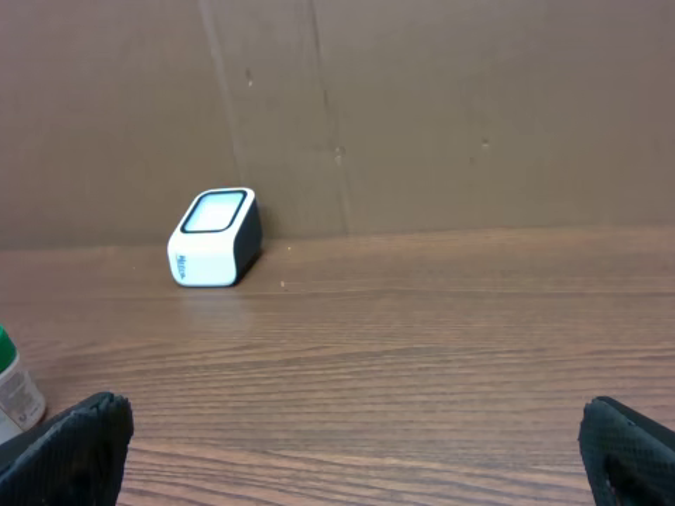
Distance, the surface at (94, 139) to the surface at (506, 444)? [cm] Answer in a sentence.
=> The 3D distance between the surface at (94, 139) and the surface at (506, 444) comes to 70.4 cm.
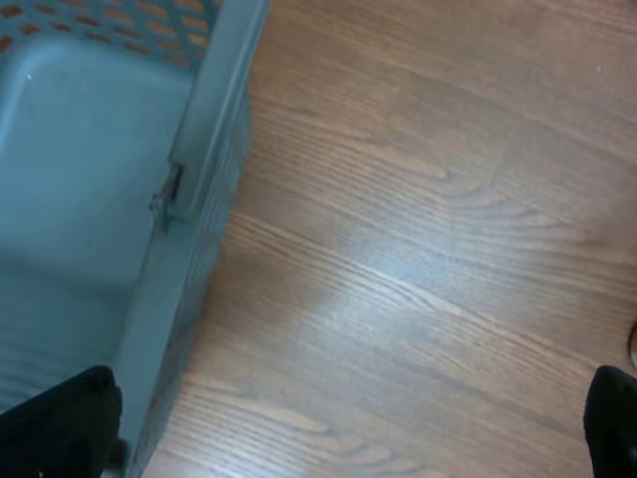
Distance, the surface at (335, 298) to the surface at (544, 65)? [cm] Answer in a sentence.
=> The 3D distance between the surface at (335, 298) and the surface at (544, 65) comes to 33.2 cm.
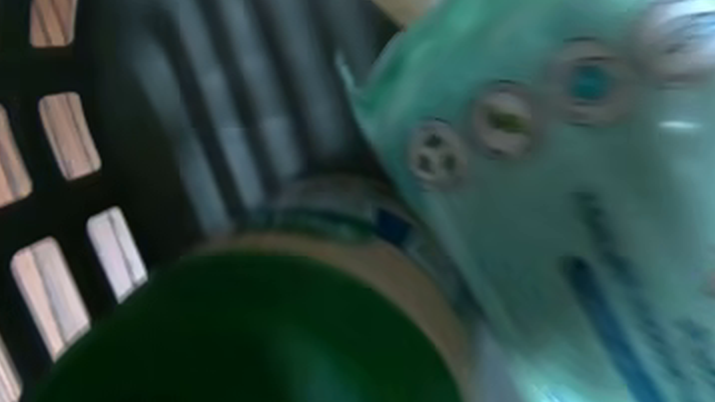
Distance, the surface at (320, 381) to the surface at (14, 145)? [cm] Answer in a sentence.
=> The 3D distance between the surface at (320, 381) and the surface at (14, 145) comes to 9.0 cm.
